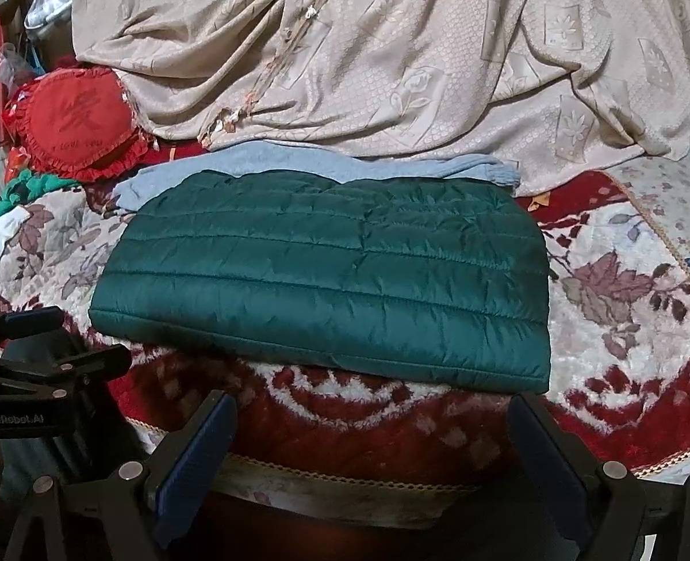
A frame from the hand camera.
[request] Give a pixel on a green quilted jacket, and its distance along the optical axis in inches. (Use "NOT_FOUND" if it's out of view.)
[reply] (329, 286), 12 inches
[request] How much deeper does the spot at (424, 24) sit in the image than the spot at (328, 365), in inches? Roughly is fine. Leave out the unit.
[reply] 10
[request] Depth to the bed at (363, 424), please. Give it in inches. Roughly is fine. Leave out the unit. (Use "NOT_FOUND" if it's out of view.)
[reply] 11
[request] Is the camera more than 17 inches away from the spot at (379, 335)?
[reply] No
